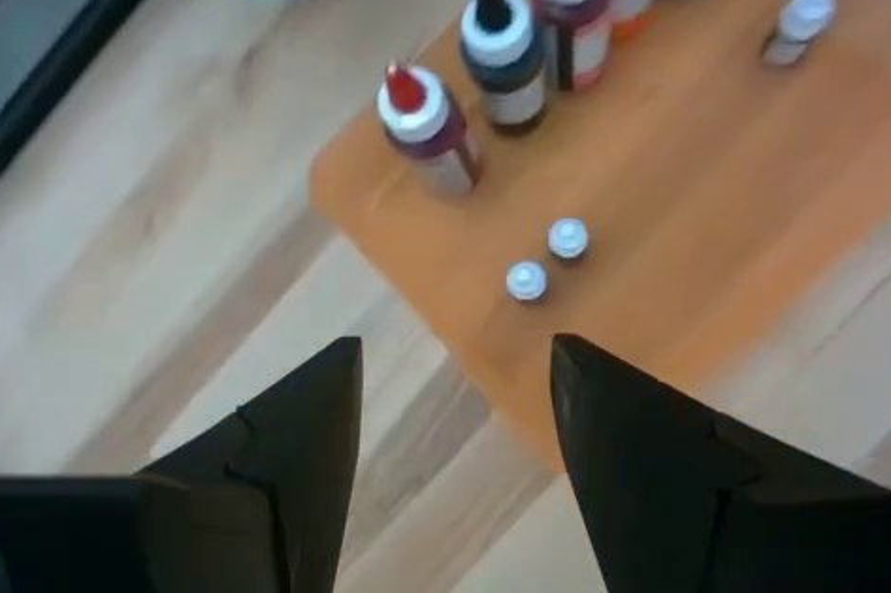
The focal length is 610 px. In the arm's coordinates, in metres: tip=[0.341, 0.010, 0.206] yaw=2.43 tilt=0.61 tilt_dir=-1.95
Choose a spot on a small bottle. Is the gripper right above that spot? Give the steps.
Small bottle: at (500, 46)
Going straight down, the gripper lands at: (519, 386)
Error right in the image ≈ 0.003 m
Error up in the image ≈ 0.131 m
Image right, in the arm's axes = (cos(yaw), sin(yaw)) = (cos(2.43), sin(2.43)) = (-0.757, 0.653)
Image up, in the arm's axes = (-sin(yaw), cos(yaw)) = (-0.653, -0.757)
Move = error right · image right + error up · image up = 0.003 · (-0.757, 0.653) + 0.131 · (-0.653, -0.757) = (-0.088, -0.097) m
Target = tip + move = (0.341, 0.010) + (-0.088, -0.097) = (0.253, -0.087) m
Length of the move = √((-0.088)² + (-0.097)²) = 0.131 m
Lined up (within 0.02 m)? 0.131 ≥ 0.02, so no
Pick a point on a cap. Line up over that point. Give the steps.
Cap: at (524, 279)
Going straight down, the gripper lands at: (519, 386)
Error right in the image ≈ 0.007 m
Error up in the image ≈ 0.047 m
Image right, in the arm's axes = (cos(yaw), sin(yaw)) = (cos(2.43), sin(2.43)) = (-0.757, 0.653)
Image up, in the arm's axes = (-sin(yaw), cos(yaw)) = (-0.653, -0.757)
Move = error right · image right + error up · image up = 0.007 · (-0.757, 0.653) + 0.047 · (-0.653, -0.757) = (-0.036, -0.031) m
Target = tip + move = (0.341, 0.010) + (-0.036, -0.031) = (0.305, -0.021) m
Length of the move = √((-0.036)² + (-0.031)²) = 0.048 m
Lined up before moving (within 0.02 m)? 0.048 ≥ 0.02, so no
